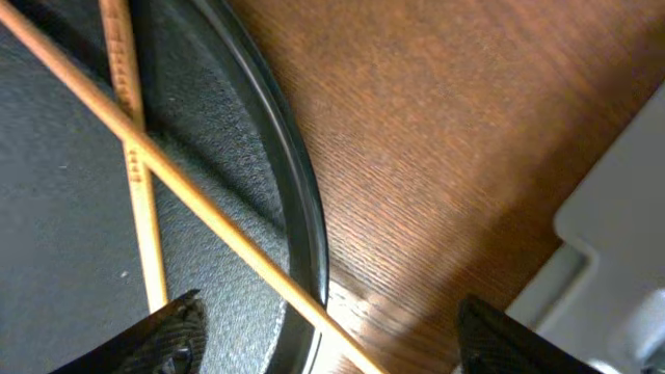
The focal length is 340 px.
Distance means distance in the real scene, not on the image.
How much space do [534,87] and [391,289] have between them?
126 mm

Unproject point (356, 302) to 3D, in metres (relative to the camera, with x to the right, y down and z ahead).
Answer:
(0.015, 0.064, 0.184)

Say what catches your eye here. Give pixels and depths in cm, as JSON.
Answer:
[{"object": "round black tray", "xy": [62, 239], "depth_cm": 14.3}]

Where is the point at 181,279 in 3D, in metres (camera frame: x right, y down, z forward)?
(-0.070, 0.044, 0.158)

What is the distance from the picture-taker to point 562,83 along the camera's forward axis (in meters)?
0.166

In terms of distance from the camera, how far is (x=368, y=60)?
0.479ft

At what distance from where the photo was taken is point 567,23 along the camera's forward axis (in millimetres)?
157

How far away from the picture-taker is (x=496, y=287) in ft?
0.653

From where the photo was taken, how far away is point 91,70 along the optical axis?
124 millimetres

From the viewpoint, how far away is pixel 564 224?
184 millimetres

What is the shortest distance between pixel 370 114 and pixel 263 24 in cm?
5.9

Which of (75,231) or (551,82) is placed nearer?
(75,231)

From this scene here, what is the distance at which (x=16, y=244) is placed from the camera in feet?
0.460

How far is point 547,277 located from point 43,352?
0.860ft

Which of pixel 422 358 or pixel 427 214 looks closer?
pixel 427 214

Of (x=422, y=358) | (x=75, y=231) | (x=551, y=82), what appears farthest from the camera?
(x=422, y=358)

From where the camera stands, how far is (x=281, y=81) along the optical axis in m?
0.142

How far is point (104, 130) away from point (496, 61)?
6.80 inches
